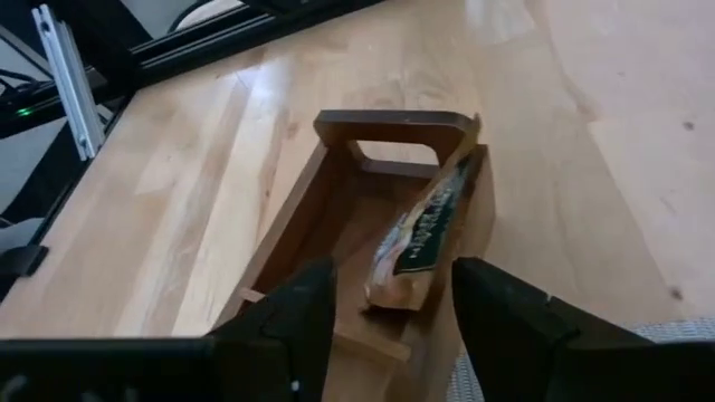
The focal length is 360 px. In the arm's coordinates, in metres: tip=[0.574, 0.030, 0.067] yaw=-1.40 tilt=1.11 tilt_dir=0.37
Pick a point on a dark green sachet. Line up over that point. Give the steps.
Dark green sachet: pixel (416, 240)
Spot straight below the gripper: (394, 265)
Offset right in the picture ≈ 0.009 m
Offset up in the picture ≈ 0.004 m
Picture right, in the arm's axes = (cos(yaw), sin(yaw)) = (cos(-1.40), sin(-1.40)) = (0.170, -0.985)
Picture up, in the arm's axes = (-sin(yaw), cos(yaw)) = (0.985, 0.170)
Move = offset right × picture right + offset up × picture up = 0.009 × (0.170, -0.985) + 0.004 × (0.985, 0.170) = (0.005, -0.008) m
Target = tip + move = (0.574, 0.030) + (0.005, -0.008) = (0.579, 0.022) m
Length of the move = √(0.005² + (-0.008)²) = 0.009 m
Lined up to begin with (within 0.02 m)? 0.009 < 0.02, so yes
